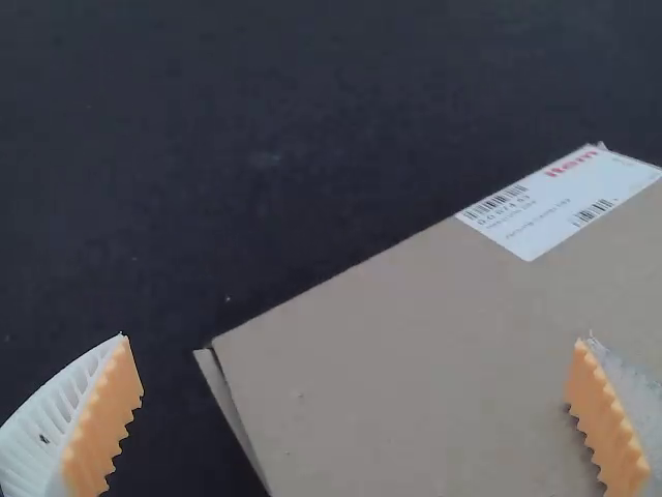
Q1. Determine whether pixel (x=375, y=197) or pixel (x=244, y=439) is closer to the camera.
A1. pixel (x=244, y=439)

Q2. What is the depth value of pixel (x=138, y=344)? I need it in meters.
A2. 0.268

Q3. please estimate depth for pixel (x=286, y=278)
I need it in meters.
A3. 0.283

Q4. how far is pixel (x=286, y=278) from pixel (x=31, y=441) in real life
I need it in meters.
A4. 0.201

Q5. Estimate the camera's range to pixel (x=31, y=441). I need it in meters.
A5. 0.085

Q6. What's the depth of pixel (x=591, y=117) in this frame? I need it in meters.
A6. 0.326

